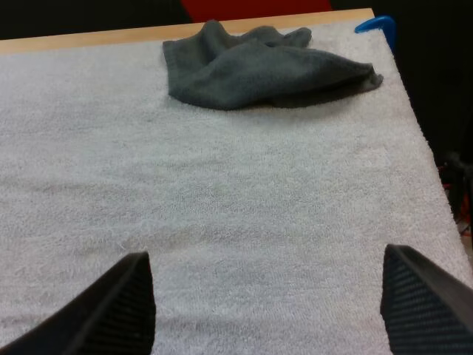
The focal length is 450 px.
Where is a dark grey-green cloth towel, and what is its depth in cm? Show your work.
Location: (220, 70)
Opposite edges: (167, 65), (372, 65)
Size in pixels = 372 - 167 = 205 px
True size ≈ 26.9 cm
Distance from the camera = focal length * true size / size in pixels = 450 * 26.9 / 205 = 59.0 cm
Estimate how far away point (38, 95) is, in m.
0.602
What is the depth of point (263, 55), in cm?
53.8
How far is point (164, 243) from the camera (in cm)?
40.9
